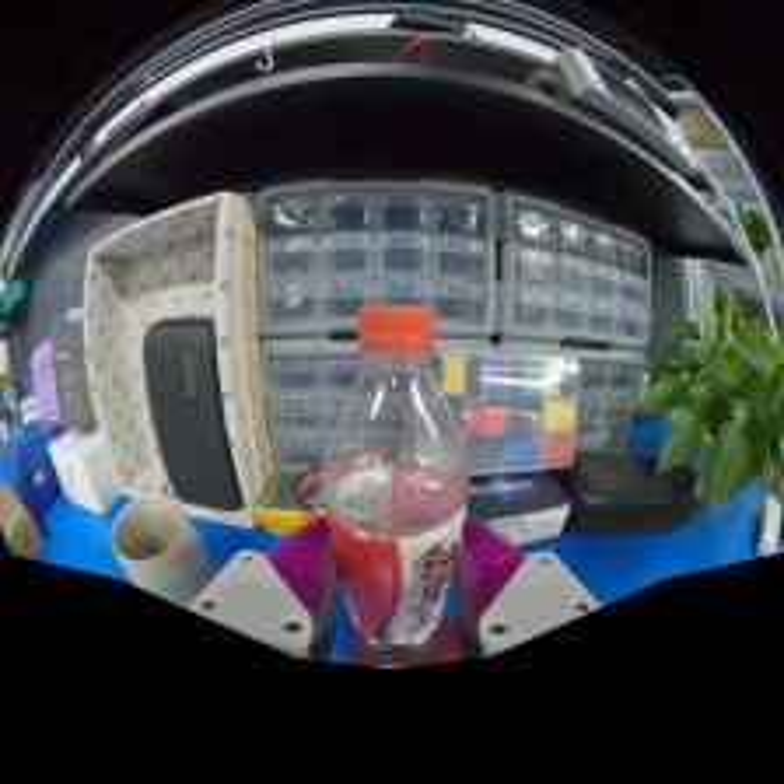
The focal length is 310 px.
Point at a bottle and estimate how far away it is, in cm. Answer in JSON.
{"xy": [397, 470], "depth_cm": 9.1}
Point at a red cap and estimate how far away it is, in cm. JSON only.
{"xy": [383, 327], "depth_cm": 9.1}
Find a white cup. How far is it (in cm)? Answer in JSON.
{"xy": [166, 533], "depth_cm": 16.9}
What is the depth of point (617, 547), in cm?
22.7
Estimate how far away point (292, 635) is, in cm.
5.5
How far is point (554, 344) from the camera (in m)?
0.340
